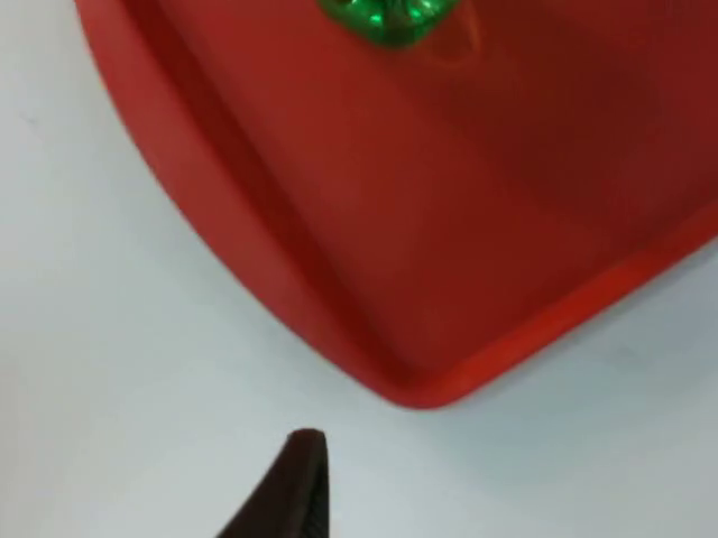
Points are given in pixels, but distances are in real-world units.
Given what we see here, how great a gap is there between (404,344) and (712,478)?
0.127 metres

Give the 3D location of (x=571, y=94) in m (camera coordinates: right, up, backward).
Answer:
(0.082, 0.075, -0.266)

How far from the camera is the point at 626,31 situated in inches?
10.53

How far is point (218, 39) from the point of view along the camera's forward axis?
0.883 ft

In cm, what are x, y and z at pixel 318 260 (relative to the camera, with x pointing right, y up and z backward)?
(-1.5, 1.1, -26.1)

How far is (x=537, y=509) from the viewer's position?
10.28 inches

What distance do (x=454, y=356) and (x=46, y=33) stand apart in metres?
0.204

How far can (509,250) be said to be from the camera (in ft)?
0.859

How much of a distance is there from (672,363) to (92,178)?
0.772 ft

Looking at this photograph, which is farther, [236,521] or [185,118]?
[185,118]

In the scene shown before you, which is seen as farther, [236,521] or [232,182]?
[232,182]

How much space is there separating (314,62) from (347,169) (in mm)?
44

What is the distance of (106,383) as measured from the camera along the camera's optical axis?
265mm

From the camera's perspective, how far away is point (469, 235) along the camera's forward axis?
0.861 feet

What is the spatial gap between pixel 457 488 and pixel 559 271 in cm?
9.1

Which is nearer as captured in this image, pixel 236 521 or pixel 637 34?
pixel 236 521

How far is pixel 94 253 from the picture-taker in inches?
10.54

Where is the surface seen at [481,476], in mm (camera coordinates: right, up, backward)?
(47, -72, -262)

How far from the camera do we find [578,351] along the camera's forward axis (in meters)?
0.264

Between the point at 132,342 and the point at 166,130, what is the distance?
0.082 metres

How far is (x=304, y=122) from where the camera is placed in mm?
266
